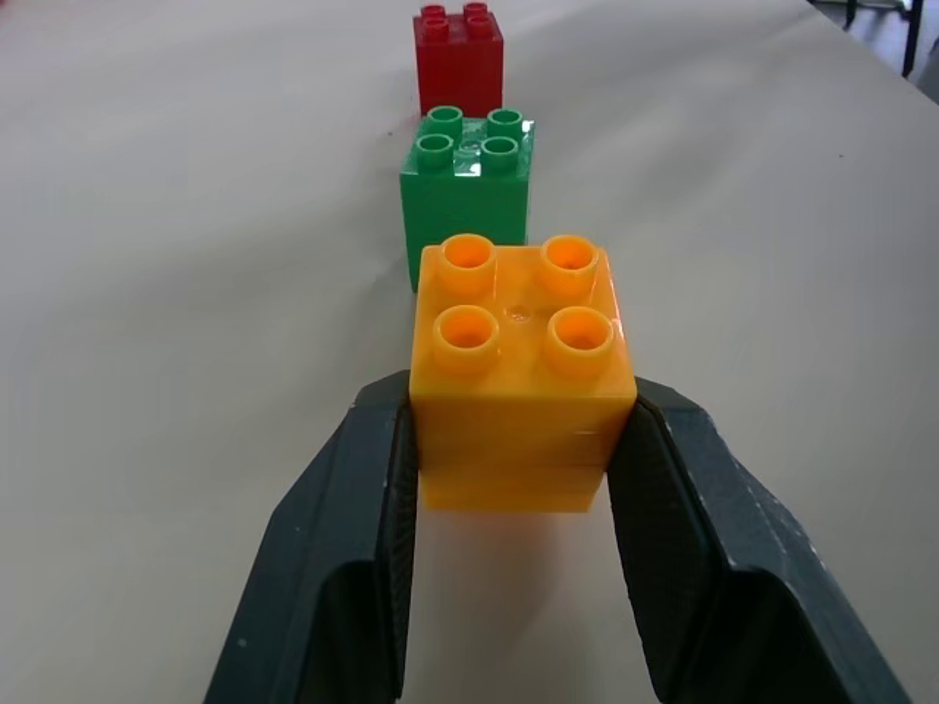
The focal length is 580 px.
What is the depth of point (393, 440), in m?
0.07
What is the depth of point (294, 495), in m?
0.07
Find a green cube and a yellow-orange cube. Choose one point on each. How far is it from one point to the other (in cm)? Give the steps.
Green cube: at (467, 167), depth ~ 14.5 cm
Yellow-orange cube: at (523, 382), depth ~ 8.3 cm
Gap in the image plane ~ 5.2 cm
Depth gap = 14.5 - 8.3 = 6.2 cm
Total distance = sqrt(gap in the image plane**2 + depth gap**2) = sqrt(5.2**2 + 6.2**2) = 8.1 cm
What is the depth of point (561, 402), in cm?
8.2
